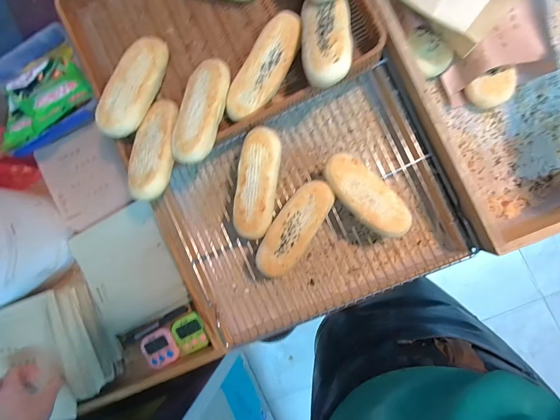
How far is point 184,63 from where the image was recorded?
47.1 cm

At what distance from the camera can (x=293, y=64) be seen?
0.438m

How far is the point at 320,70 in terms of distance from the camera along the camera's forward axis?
36.3 centimetres

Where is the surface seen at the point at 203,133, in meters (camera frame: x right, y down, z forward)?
(-0.101, -0.101, 0.397)

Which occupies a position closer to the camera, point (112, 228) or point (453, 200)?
point (453, 200)

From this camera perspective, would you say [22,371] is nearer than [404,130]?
No

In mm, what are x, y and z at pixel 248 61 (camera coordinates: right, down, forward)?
(-45, -208, 425)

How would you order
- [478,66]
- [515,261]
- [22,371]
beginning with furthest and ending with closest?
[515,261] > [22,371] > [478,66]

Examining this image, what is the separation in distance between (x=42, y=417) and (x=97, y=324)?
14.7 cm

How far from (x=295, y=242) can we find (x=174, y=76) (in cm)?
31.8

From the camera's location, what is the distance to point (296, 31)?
1.355 ft

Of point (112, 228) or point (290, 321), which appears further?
point (112, 228)

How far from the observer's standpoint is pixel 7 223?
1.457 feet

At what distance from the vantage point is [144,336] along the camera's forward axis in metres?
0.552

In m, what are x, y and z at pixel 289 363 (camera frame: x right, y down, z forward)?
(0.044, 0.697, 1.370)

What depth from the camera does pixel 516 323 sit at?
1240 mm

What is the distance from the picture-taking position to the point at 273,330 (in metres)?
0.466

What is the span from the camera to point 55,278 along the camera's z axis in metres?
0.617

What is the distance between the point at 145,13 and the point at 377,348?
64.1cm

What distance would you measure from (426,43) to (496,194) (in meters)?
0.242

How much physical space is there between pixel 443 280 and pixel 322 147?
113.9 cm

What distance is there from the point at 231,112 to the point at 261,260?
0.713 ft

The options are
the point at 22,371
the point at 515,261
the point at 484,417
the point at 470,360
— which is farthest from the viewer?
the point at 515,261
